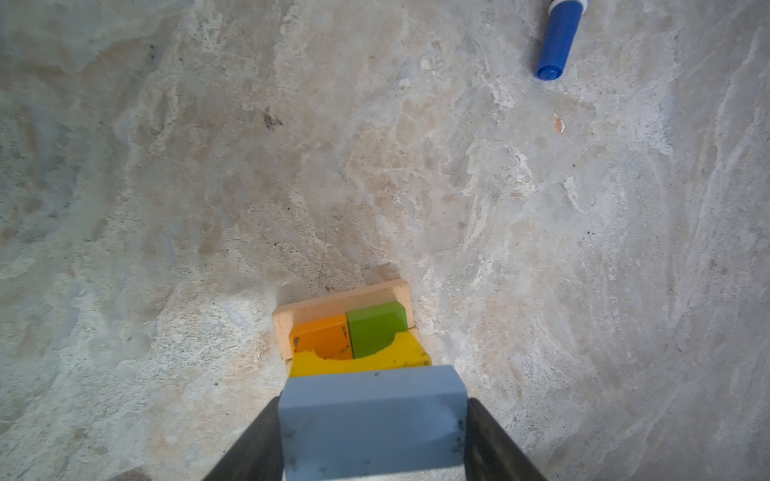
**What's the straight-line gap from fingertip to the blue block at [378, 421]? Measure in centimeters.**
0.6 centimeters

